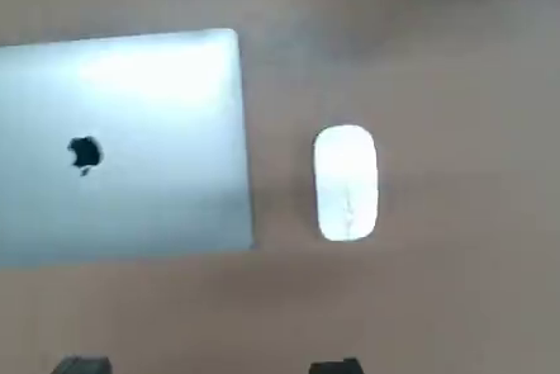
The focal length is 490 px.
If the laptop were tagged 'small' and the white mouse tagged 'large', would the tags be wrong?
yes

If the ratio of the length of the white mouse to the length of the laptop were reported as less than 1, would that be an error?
no

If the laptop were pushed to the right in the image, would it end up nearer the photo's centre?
yes

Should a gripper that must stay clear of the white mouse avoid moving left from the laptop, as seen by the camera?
no

